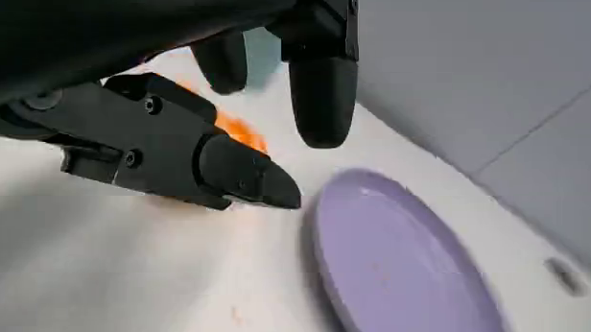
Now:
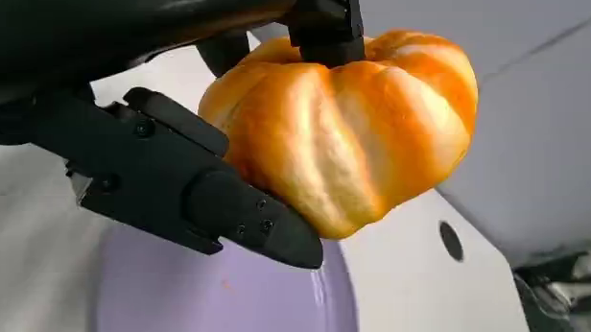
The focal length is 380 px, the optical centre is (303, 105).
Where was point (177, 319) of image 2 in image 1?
[374, 281]
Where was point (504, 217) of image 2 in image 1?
out of view
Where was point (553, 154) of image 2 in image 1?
out of view
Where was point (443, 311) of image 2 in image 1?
out of view
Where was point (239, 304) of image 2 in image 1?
[413, 279]
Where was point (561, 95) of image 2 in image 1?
out of view
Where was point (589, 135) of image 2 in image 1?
out of view
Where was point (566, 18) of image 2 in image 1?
out of view
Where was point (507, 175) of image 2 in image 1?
out of view
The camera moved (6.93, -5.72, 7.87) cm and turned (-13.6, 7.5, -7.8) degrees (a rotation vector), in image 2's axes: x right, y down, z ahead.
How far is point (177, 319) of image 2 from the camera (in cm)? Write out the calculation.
In image 1: (374, 281)
Lens distortion: small
Corrected for the turn = (374, 281) rotated by (13.6, -7.5, 7.8) degrees = (303, 183)
Parallax in y = 183 − 319 = -136 px
Pixels from centre = 183 − 105 = 78 px
Depth = (focal length × move down − pixels from centre × move ahead) / parallax = (380 × (-5.72) − 78 × 7.87) / (-136) = (-2173.6 − 613.86) / (-136) = -2787.46 / (-136) = 20.5 cm
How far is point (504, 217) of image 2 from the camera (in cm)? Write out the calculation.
In image 1: out of view, so can't triangulate
Depth ≈ 50.9 cm
